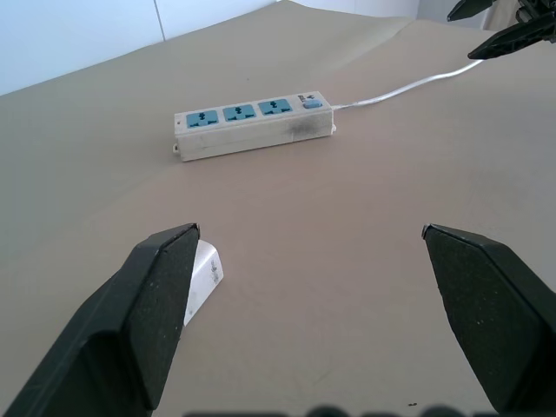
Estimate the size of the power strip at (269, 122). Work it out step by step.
Real span ≈ 16.9 cm
Edge pixels: (176, 138), (332, 112)
Apparent span = √((332 - 176)² + (138 - 112)²) = 158 px
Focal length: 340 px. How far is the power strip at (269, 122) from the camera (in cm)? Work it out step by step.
Depth = focal length · real span / apparent span = 340 · 16.9 / 158 = 36.4 cm
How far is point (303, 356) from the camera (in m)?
0.21
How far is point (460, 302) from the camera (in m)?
0.08
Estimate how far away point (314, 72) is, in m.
0.52
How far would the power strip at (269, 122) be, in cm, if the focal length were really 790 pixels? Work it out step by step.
Depth = focal length · real span / apparent span = 790 · 16.9 / 158 = 84.5 cm
